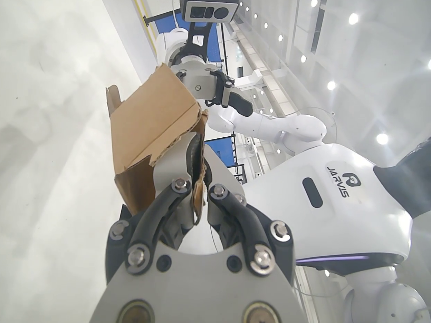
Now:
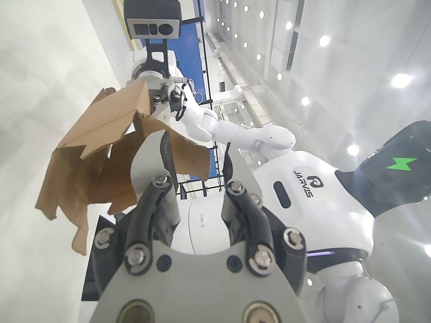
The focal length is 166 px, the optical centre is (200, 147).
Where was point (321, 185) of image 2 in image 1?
[358, 183]
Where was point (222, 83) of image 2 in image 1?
[240, 68]
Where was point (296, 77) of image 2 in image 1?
[321, 58]
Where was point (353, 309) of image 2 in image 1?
[386, 317]
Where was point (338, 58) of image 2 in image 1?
[370, 38]
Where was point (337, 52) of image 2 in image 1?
[368, 31]
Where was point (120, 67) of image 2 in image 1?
[136, 55]
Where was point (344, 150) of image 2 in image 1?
[373, 139]
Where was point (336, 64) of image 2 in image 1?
[367, 44]
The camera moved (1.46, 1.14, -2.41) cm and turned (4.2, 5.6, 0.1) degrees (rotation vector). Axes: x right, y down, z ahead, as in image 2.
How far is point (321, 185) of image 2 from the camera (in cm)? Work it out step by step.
Same point in image 1: (358, 183)
Lens distortion: too large to triangulate
Depth ≈ 36.3 cm
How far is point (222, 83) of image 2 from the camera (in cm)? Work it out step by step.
Same point in image 1: (240, 68)
Lens distortion: small
With the camera's turn undone = (240, 68) rotated by (-4.2, -5.6, -0.1) degrees = (222, 84)
Parallax in y = 84 - 83 = 1 px, too small to triangulate
Depth ≈ 688.9 cm
